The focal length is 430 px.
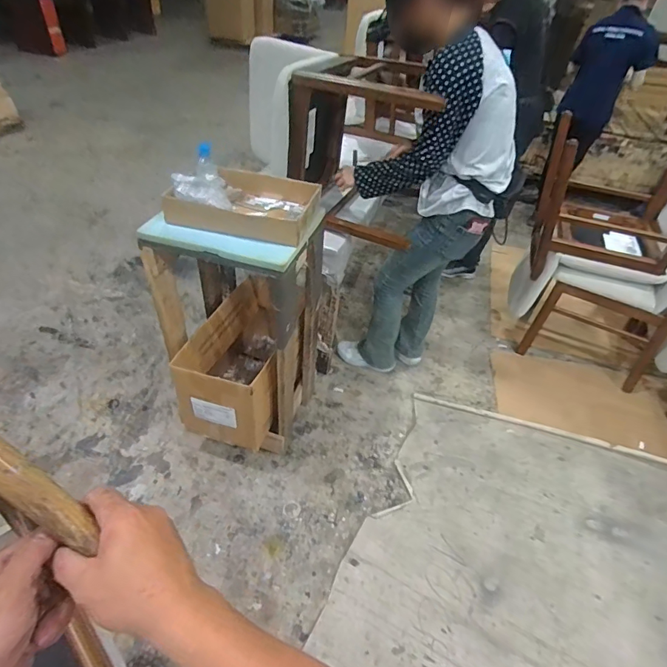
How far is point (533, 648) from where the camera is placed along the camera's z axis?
1.188 meters

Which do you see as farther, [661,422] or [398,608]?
[661,422]

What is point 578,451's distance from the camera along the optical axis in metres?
1.723

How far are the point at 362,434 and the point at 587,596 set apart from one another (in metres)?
0.861

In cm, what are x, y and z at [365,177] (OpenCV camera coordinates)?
(10.5, -50.4, 138.8)

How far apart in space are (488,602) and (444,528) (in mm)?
232

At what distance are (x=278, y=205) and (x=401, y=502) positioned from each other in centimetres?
106.6

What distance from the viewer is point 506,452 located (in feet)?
5.512

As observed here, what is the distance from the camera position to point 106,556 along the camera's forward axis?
11.91 inches

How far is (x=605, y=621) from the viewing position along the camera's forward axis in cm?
121.9

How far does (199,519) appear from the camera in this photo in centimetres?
137.8

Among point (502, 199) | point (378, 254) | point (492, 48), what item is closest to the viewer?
point (492, 48)

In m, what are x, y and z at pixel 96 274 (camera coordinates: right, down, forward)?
(-1.312, -0.328, 2.380)

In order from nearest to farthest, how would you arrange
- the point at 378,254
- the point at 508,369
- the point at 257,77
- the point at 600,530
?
the point at 600,530, the point at 257,77, the point at 508,369, the point at 378,254

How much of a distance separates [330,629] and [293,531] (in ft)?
0.979

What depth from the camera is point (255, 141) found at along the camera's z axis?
1.828 metres

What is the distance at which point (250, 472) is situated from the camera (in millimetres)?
1536

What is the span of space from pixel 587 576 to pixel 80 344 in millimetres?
2112

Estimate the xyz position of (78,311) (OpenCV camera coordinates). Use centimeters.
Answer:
(-124.9, -10.5, 209.9)

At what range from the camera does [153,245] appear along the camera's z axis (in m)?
1.136

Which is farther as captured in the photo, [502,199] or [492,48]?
[502,199]

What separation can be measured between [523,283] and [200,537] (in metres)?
1.685

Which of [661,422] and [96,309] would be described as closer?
[661,422]
